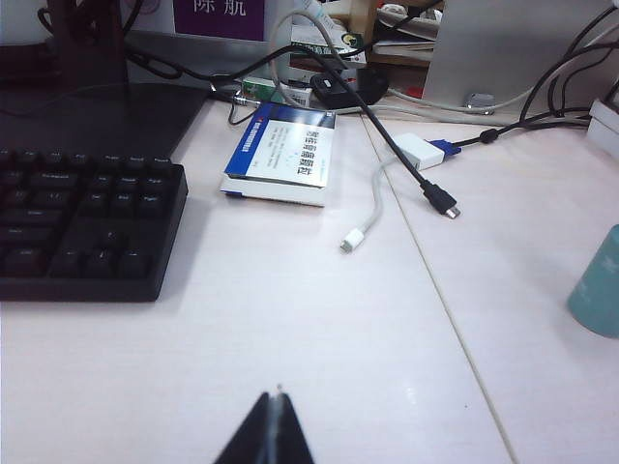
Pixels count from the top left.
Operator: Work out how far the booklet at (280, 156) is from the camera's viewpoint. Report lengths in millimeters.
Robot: Approx. 444 millimeters
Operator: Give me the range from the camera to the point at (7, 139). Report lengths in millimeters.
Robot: Approx. 408 millimeters
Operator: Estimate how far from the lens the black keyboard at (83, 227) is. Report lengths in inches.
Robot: Approx. 11.7 inches
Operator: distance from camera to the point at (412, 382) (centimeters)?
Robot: Approx. 26.6 centimeters
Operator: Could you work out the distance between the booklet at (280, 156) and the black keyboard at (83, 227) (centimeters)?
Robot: Approx. 20.4 centimeters
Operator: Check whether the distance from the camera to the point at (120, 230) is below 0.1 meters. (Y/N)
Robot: N
